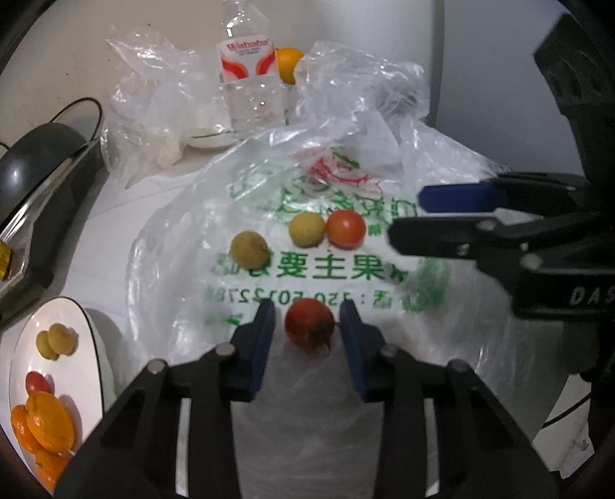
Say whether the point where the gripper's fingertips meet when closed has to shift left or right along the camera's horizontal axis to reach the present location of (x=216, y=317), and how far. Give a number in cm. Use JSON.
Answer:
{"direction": "left", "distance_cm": 5.3}

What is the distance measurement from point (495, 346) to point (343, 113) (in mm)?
209

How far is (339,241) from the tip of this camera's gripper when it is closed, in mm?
55

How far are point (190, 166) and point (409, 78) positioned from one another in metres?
0.293

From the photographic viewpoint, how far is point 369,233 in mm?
178

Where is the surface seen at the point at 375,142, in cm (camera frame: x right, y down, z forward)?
(6.2, -9.2, 18.5)

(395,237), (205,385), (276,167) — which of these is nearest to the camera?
(205,385)

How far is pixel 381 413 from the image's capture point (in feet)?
0.301

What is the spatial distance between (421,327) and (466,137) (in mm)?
550

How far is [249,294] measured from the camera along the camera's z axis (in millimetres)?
147

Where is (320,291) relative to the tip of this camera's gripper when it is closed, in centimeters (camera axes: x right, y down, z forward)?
(1.0, -0.7, 1.6)

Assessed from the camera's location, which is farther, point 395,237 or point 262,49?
point 262,49

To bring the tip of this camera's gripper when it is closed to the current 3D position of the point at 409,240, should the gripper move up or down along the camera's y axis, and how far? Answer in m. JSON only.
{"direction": "up", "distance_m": 0.038}

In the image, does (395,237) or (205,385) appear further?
(395,237)

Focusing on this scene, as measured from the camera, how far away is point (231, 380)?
0.066 m

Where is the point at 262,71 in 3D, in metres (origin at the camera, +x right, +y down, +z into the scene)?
(-0.042, -0.173, 0.181)

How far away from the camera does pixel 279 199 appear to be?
0.192 meters

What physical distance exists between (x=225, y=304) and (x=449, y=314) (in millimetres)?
143

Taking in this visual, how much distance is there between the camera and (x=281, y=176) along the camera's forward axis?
0.188 meters

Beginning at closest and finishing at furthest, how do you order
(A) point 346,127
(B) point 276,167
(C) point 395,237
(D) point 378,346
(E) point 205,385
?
1. (E) point 205,385
2. (D) point 378,346
3. (C) point 395,237
4. (A) point 346,127
5. (B) point 276,167

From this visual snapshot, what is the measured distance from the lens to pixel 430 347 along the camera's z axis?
0.369ft

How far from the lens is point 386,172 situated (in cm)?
19.7

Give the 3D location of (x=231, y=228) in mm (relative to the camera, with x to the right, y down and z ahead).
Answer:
(-55, -15, 173)

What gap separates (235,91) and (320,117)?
0.312 feet

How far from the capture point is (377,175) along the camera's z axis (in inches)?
7.68

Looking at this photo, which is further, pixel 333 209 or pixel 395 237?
pixel 333 209
